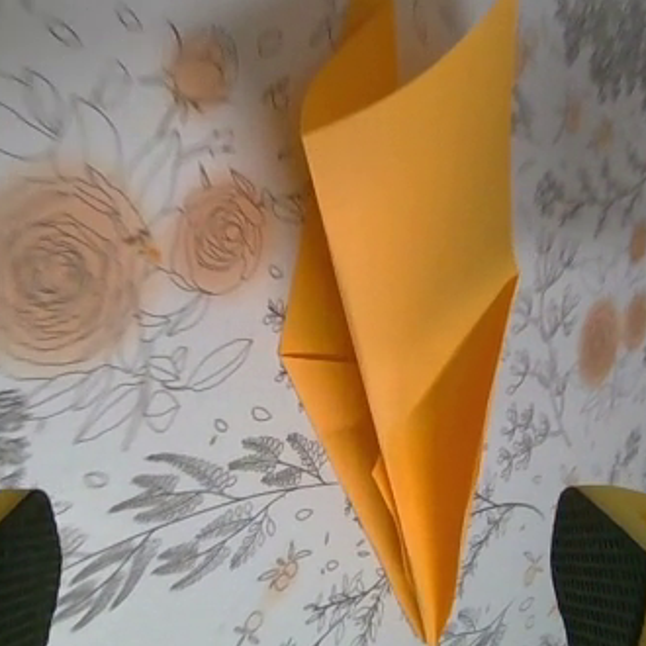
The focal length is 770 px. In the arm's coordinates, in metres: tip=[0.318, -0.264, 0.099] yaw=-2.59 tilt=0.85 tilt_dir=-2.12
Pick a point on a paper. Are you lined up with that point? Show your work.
Paper: pixel (412, 341)
Going straight down, the gripper lands at: (14, 393)
Offset right in the picture ≈ 0.102 m
Offset up in the picture ≈ -0.004 m
Picture right, in the arm's axes = (cos(yaw), sin(yaw)) = (cos(-2.59), sin(-2.59)) = (-0.852, -0.524)
Picture up, in the arm's axes = (-sin(yaw), cos(yaw)) = (0.524, -0.852)
Move = offset right · picture right + offset up · picture up = 0.102 · (-0.852, -0.524) + (-0.004) · (0.524, -0.852) = (-0.089, -0.050) m
New position = tip + move = (0.318, -0.264) + (-0.089, -0.050) = (0.229, -0.314) m
Distance to move = √((-0.089)² + (-0.050)²) = 0.102 m
Lined up (within 0.02 m)? 0.102 ≥ 0.02, so no
